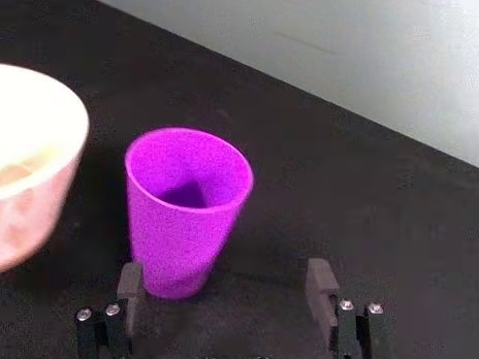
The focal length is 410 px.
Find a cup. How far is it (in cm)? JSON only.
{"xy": [190, 180], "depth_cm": 24.6}
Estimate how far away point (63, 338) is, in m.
0.216
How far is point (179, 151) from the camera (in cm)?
23.8
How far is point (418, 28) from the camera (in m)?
0.655
